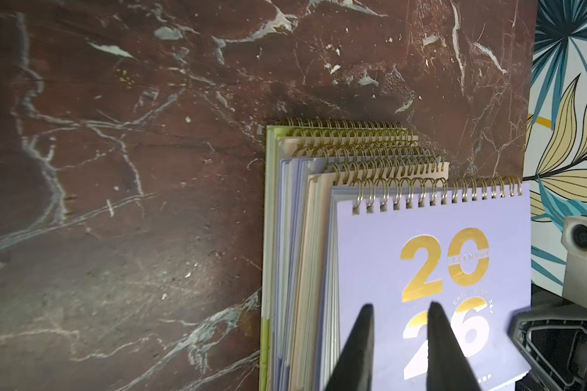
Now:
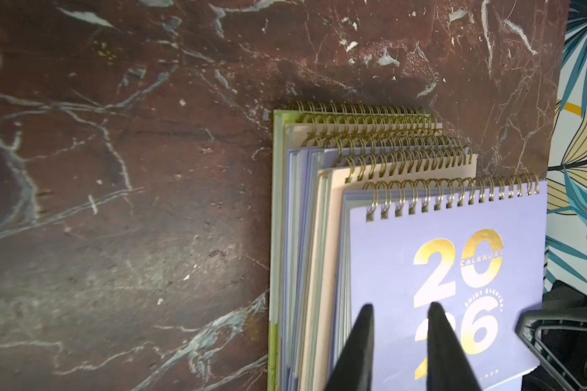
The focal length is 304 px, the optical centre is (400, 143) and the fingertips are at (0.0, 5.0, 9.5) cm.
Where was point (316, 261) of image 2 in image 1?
[306, 259]
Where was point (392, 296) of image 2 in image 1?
[381, 291]
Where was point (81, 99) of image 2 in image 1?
[104, 117]
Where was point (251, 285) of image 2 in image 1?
[245, 283]
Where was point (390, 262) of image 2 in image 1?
[376, 256]
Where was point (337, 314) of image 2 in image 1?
[325, 306]
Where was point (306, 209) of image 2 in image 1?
[297, 211]
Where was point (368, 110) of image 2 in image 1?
[351, 125]
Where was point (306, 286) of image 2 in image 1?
[297, 282]
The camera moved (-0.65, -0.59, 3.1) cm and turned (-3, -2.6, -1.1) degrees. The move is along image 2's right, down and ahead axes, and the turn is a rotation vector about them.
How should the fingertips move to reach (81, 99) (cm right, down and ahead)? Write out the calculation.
In image 1: (104, 117)
Lens distortion: small
Corrected for the turn = (104, 117) rotated by (3, 2.6, 1.1) degrees = (129, 97)
Parallax in x = 129 − 81 = 48 px
Pixels from centre = 129 − 400 = -271 px
Depth = (focal length × move right − pixels from centre × move ahead) ÷ parallax = (304 × (-0.65) − (-271) × 3.1) ÷ 48 = (-197.6 − (-840.1)) ÷ 48 = 642.5 ÷ 48 = 13.4 cm
Right of the camera = (x − centre x) × depth ÷ focal length = (81 − 400) × 13.4 ÷ 304 = -14.1 cm
Down from the camera = (y − centre y) × depth ÷ focal length = (99 − 143) × 13.4 ÷ 304 = -1.9 cm
From the fingertips = (right, down, depth) − fingertips = (-14.1, -1.9, 13.4) − (0.0, 5.0, 9.5) = (-14.1, -6.9, 3.9) cm
Between the fingers? no
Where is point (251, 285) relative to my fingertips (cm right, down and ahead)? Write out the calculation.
In image 1: (245, 283)
Lens distortion: small
Corrected for the turn = (245, 283) rotated by (3, 2.6, 1.1) degrees = (263, 259)
Parallax in y = 259 − 285 = -26 px
Pixels from centre = 259 − 143 = 116 px
Depth = (focal length × move down − pixels from centre × move ahead) ÷ parallax = (304 × (-0.59) − 116 × 3.1) ÷ (-26) = (-179.36 − 359.6) ÷ (-26) = -538.96 ÷ (-26) = 20.7 cm
Right of the camera ≈ -10.2 cm
Down from the camera ≈ 9.0 cm
From the fingertips = (right, down, depth) − fingertips = (-10.2, 9.0, 20.7) − (0.0, 5.0, 9.5) = (-10.2, 4.0, 11.2) cm
Between the fingers? no
